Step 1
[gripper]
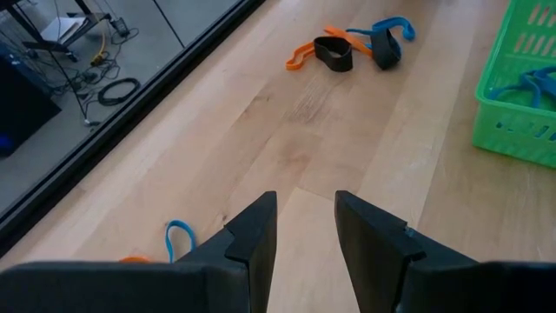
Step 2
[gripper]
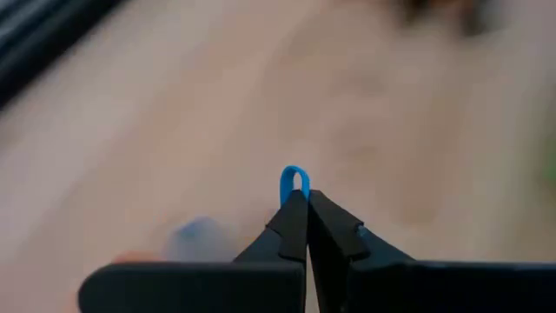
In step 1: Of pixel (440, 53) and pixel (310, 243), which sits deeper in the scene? pixel (440, 53)
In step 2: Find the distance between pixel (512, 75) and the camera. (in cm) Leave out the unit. 21.9
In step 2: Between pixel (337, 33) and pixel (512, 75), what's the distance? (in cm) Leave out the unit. 14.2
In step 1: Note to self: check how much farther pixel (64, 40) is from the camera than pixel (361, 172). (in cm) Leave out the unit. 198.9
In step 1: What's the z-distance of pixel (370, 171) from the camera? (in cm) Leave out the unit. 22.6
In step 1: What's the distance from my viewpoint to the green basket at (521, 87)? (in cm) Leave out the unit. 23.7
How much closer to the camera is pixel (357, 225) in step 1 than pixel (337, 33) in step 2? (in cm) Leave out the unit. 12.9
